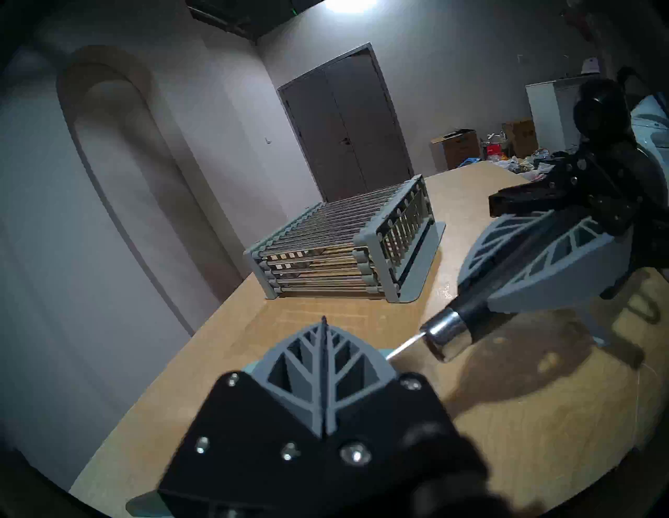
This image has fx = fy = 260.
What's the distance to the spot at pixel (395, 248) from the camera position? 31 centimeters.
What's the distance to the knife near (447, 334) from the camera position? 10 centimeters.
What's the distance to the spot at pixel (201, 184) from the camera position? 182 centimeters.
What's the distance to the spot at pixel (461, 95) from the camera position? 319 centimeters.
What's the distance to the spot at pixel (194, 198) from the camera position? 189 centimeters.
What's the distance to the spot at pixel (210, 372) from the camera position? 30 centimeters.
